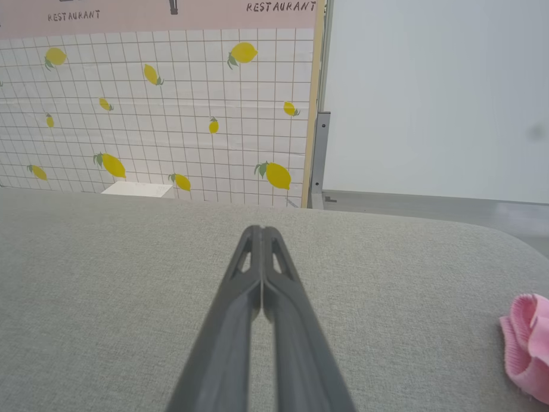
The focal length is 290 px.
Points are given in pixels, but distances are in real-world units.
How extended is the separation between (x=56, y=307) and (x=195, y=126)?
2.363ft

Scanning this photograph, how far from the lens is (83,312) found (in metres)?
0.258

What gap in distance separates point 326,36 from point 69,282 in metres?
0.810

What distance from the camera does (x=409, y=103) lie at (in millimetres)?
936

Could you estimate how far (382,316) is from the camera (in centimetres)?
27.5

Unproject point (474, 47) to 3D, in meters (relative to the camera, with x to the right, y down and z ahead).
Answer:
(0.557, -0.442, 0.847)

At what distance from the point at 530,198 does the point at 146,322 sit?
126.1 cm

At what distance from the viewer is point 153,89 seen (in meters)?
0.853

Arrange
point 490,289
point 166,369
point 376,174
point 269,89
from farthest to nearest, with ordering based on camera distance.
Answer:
1. point 376,174
2. point 269,89
3. point 490,289
4. point 166,369

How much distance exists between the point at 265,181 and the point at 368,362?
754 mm

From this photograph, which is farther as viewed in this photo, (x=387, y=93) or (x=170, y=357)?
(x=387, y=93)

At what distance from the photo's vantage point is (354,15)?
32.88 inches

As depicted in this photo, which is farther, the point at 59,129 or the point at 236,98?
the point at 59,129

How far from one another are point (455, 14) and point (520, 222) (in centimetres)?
74.1

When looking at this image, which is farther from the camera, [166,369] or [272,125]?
[272,125]

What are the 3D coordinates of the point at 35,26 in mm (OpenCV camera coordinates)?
(-705, -533, 796)

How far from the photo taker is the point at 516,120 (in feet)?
3.037

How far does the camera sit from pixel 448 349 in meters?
0.249

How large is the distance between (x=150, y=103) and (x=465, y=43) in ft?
3.012

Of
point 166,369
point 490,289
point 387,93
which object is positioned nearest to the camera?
point 166,369

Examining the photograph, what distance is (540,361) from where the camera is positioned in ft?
0.669

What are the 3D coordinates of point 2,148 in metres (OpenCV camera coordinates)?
(-1.034, -0.221, 1.022)

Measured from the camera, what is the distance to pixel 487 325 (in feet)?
0.902
